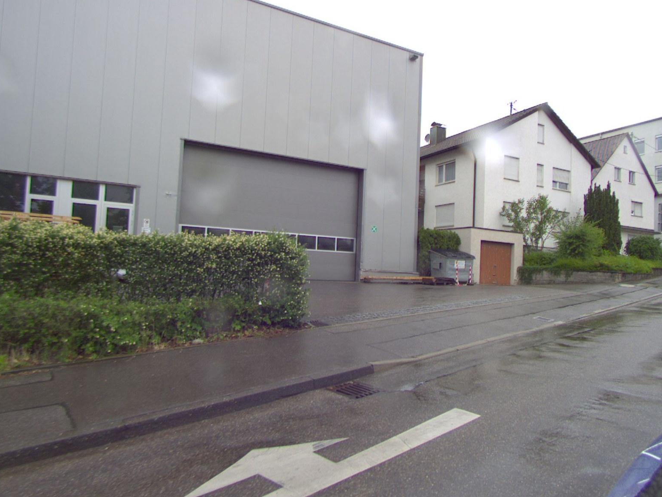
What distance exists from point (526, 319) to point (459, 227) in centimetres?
1282

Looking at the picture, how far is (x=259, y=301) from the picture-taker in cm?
704

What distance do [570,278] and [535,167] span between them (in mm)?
8833

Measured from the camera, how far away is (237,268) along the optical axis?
687cm

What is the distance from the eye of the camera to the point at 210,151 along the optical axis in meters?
16.6

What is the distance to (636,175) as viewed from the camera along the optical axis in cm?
4054

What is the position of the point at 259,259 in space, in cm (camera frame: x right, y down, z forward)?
(-118, 17, 701)

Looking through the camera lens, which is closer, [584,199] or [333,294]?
[333,294]

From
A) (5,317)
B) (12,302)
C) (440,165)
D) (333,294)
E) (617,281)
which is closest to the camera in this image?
(5,317)

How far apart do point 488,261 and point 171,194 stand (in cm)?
1548

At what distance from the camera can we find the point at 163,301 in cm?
618

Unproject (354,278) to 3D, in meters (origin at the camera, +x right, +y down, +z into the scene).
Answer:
(1.08, 1.32, 19.55)

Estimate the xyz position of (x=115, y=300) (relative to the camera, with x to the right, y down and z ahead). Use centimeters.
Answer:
(-291, 67, 563)

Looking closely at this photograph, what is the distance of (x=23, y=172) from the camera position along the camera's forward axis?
13405mm

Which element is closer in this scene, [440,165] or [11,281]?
[11,281]

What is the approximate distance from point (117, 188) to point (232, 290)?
1003cm

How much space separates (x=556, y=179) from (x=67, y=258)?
30066 millimetres

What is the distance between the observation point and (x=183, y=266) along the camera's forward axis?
6.62 m

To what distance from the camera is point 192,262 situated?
21.8ft

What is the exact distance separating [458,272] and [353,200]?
575 cm

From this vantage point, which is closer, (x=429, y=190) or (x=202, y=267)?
(x=202, y=267)

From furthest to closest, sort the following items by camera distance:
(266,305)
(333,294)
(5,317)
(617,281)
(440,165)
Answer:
(440,165) > (617,281) > (333,294) > (266,305) > (5,317)

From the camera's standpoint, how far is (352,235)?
64.2ft
